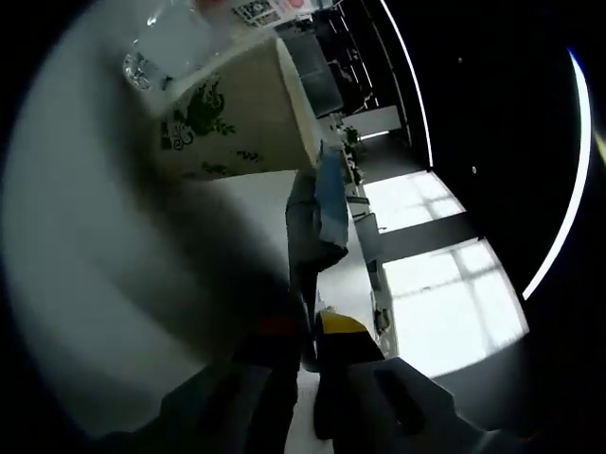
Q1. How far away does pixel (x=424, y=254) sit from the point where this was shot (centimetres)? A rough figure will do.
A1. 260 cm.

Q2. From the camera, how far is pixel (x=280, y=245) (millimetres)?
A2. 229 mm.

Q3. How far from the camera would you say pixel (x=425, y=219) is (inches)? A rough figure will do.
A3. 121 in.

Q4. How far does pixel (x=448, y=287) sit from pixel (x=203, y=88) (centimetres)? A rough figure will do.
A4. 291 cm.

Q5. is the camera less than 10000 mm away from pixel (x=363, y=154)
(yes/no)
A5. Yes.

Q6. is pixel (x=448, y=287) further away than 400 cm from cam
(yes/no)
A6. No.

